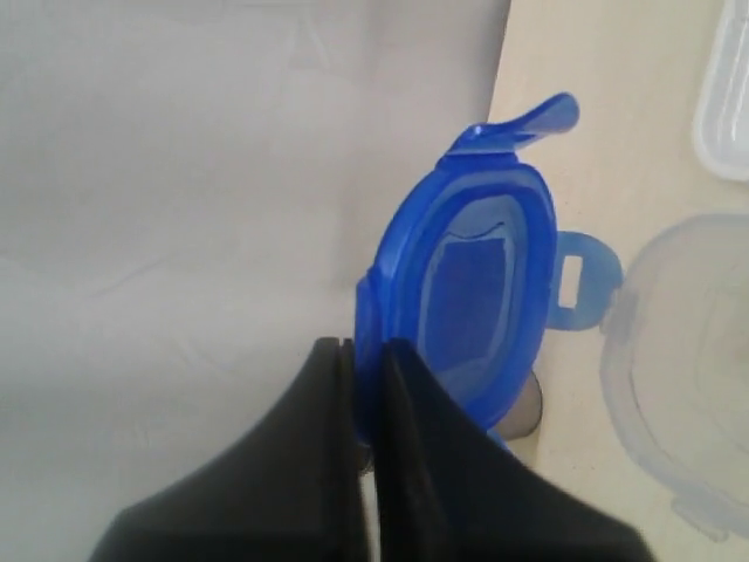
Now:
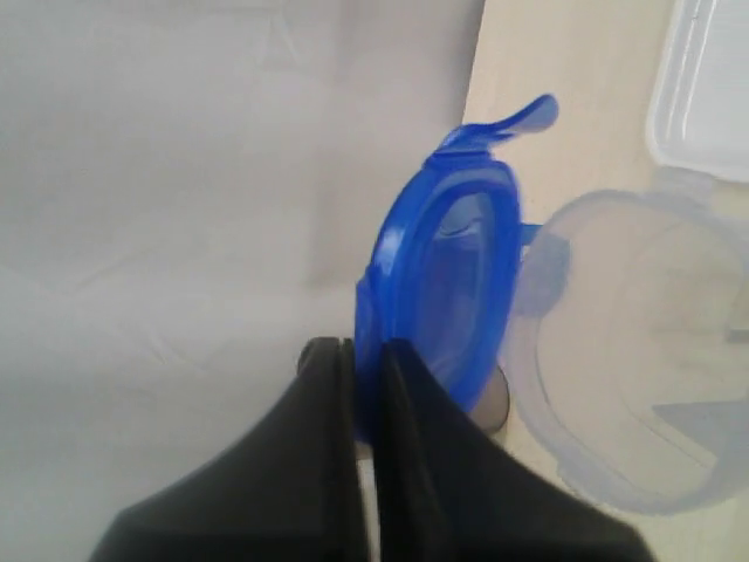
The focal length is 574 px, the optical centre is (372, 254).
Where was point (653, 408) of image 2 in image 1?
[702, 415]
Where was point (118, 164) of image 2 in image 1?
[145, 166]
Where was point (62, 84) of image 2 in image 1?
[89, 84]
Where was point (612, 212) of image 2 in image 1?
[656, 216]
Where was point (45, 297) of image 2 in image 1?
[69, 302]
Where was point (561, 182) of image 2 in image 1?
[598, 185]
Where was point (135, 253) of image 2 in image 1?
[160, 257]
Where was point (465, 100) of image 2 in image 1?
[490, 101]
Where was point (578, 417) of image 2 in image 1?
[619, 424]
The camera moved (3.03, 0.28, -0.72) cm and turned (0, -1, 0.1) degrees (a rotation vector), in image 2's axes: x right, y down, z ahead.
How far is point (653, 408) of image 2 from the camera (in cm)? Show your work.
Same point in image 1: (702, 415)
Lens distortion: small
Corrected for the turn = (702, 415) rotated by (0, 1, -0.1) degrees = (716, 416)
Parallax in x = 716 - 653 = 63 px
Pixels from centre = 716 - 372 = 344 px
Depth = (focal length × move right - pixels from centre × move ahead) / parallax = (574 × 3.03 - 344 × (-0.72)) / 63 = (1739.22 - (-247.68)) / 63 = 1986.9 / 63 = 31.5 cm
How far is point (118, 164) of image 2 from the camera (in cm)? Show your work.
Same point in image 1: (145, 166)
Lens distortion: small
Corrected for the turn = (145, 166) rotated by (0, 1, -0.1) degrees = (156, 167)
Parallax in x = 156 - 118 = 38 px
Pixels from centre = 156 - 372 = -216 px
Depth = (focal length × move right - pixels from centre × move ahead) / parallax = (574 × 3.03 - (-216) × (-0.72)) / 38 = (1739.22 - 155.52) / 38 = 1583.7 / 38 = 41.7 cm
